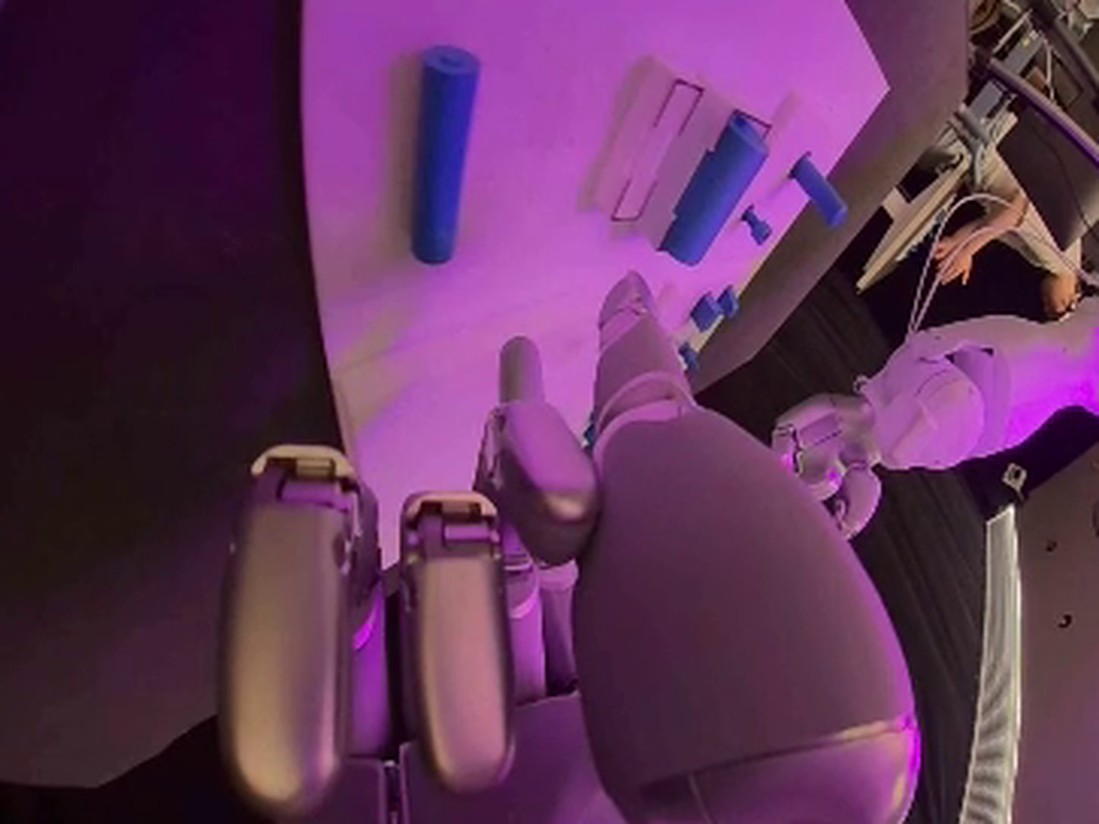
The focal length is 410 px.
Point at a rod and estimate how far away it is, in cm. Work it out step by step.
Location: (443, 156)
Endpoints: (435, 265), (452, 47)
Apparent span = sqrt((452 - 435)**2 + (265 - 47)**2) = 219 px
Actual span ~ 5.1 cm
Distance = focal length * actual span / apparent span = 410 * 5.1 / 219 = 9.5 cm
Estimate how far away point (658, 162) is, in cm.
15.0
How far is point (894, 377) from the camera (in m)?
0.34
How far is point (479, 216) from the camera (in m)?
0.13
